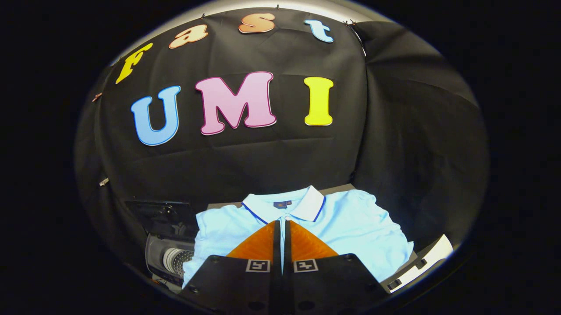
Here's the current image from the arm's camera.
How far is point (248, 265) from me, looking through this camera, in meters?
0.062 meters

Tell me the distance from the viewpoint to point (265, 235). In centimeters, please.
11.1 centimeters

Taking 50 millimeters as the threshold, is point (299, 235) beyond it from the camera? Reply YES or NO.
YES

